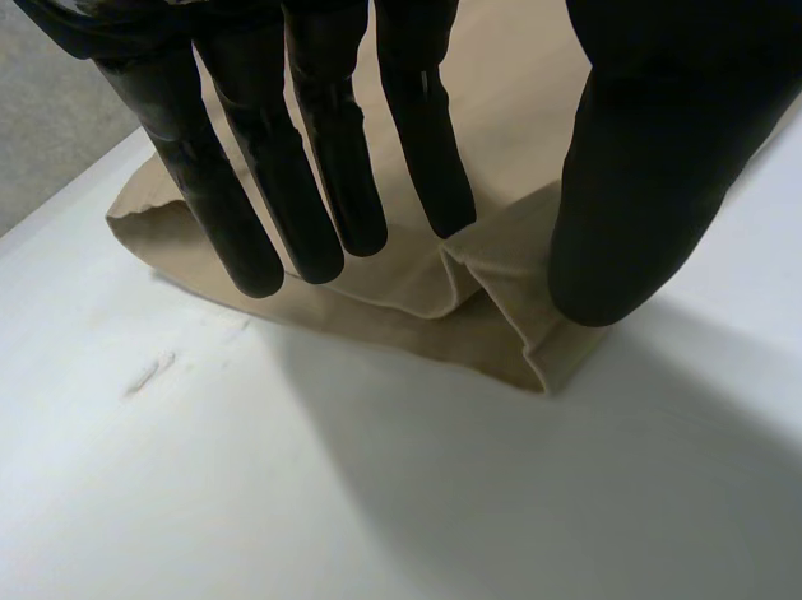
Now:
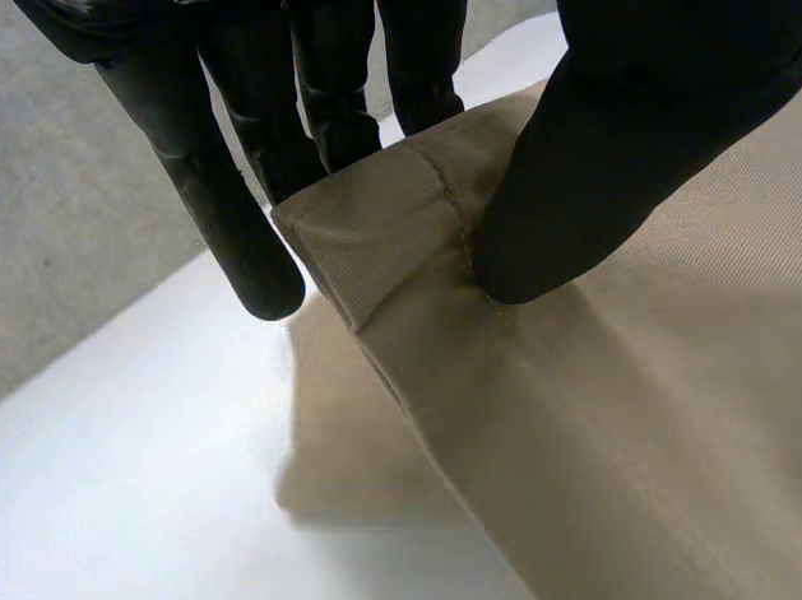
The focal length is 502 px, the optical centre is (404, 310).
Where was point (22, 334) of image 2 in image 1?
[89, 110]
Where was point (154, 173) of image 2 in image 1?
out of view
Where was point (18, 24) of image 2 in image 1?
out of view
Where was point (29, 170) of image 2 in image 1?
out of view
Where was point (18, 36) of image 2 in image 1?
out of view
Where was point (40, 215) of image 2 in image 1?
out of view
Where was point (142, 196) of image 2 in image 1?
out of view
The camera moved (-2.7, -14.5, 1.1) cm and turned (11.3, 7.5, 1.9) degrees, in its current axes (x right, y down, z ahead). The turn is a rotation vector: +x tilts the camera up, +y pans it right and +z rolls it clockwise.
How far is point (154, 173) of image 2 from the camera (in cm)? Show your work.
In image 1: out of view, so can't triangulate
Depth by eye ≈ 63.3 cm
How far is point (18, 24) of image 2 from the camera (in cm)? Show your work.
In image 1: out of view, so can't triangulate
Depth by eye ≈ 52.1 cm
